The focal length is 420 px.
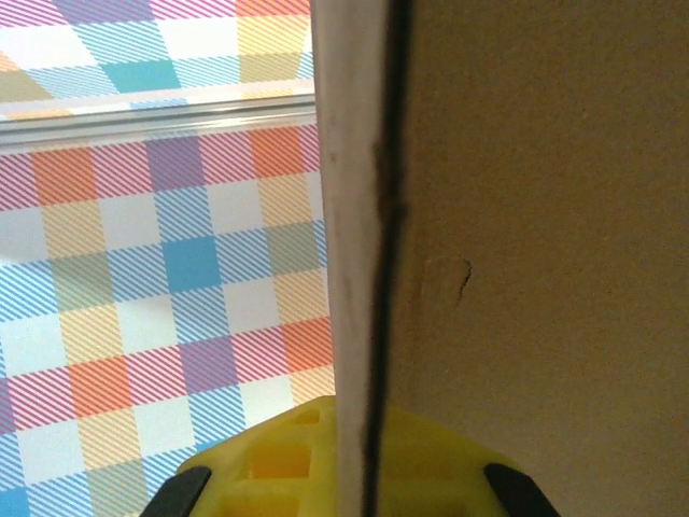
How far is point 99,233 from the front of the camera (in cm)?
69.5

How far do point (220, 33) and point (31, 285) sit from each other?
19.65 inches

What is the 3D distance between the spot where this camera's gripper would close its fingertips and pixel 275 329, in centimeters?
66.9

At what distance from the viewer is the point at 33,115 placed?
64.2 centimetres

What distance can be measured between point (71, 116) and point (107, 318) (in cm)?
32.7

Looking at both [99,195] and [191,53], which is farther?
[99,195]

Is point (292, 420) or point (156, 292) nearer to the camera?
point (292, 420)

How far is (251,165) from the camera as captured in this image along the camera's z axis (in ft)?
2.449

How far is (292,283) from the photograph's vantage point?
29.71 inches

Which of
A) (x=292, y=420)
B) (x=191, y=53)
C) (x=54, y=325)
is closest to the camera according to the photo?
(x=292, y=420)

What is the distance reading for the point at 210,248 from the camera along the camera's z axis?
28.71 inches

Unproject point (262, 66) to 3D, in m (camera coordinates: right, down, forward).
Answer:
(-0.112, -0.279, 0.607)

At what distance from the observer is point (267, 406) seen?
740 mm

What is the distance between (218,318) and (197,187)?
22.7cm

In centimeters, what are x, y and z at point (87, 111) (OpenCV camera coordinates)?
(-39.4, -23.2, 65.6)

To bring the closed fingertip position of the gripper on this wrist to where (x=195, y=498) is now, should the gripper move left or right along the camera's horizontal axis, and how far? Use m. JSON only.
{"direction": "left", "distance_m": 0.021}

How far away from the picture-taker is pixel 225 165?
2.421 feet

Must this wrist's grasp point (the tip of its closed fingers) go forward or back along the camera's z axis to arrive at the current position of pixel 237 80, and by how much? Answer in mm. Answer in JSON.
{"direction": "forward", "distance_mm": 546}

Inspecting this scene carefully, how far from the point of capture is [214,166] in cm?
73.4

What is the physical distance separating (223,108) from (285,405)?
0.526m

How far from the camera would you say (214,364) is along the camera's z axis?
2.376 ft

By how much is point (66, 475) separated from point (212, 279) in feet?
1.272

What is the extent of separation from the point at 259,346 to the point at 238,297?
93 millimetres

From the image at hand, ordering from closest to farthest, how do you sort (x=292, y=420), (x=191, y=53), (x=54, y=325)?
(x=292, y=420) < (x=191, y=53) < (x=54, y=325)

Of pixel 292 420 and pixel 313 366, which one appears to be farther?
pixel 313 366

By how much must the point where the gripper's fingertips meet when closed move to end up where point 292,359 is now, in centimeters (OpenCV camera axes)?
(-8.5, 14.1, 65.8)

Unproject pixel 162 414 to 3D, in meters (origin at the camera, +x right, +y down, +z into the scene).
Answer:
(-0.298, 0.259, 0.705)
